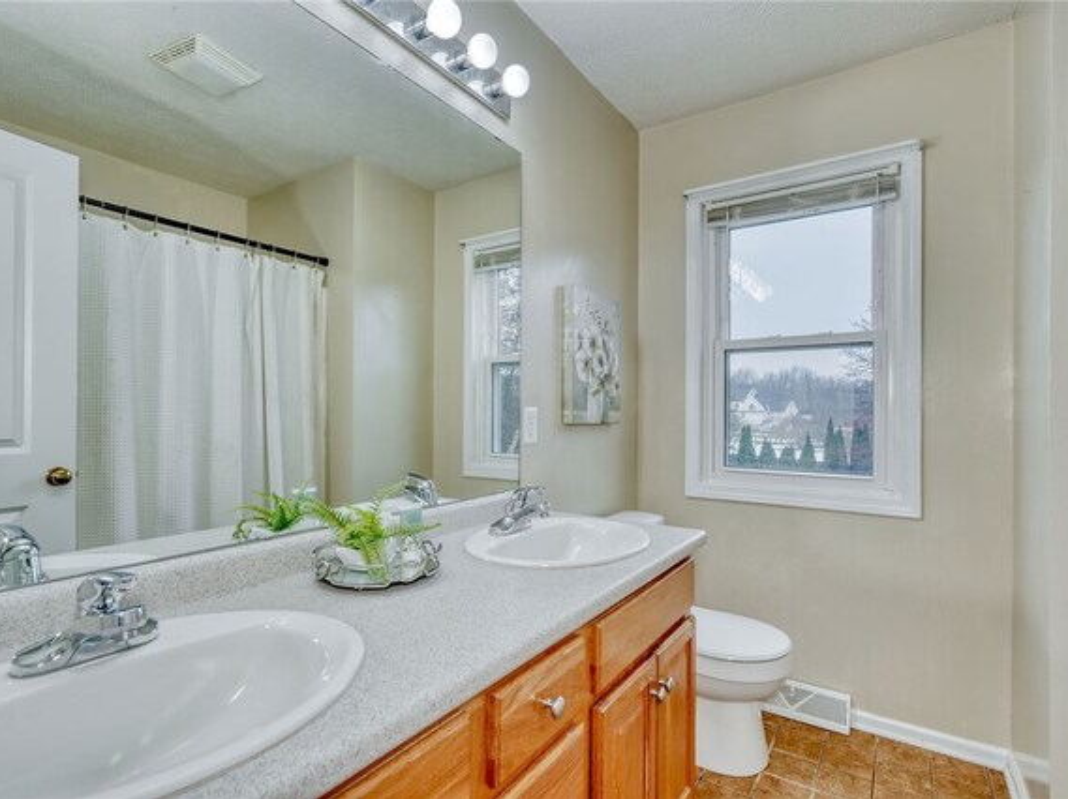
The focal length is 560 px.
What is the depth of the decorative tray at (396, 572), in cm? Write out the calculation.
Endpoints: (313, 569), (440, 560)
Real size ≈ 22.7 cm
Apparent size = √((440 - 313)² + (569 - 560)²) = 127 px
Distance = focal length · real size / apparent size = 560 · 22.7 / 127 = 100.1 cm
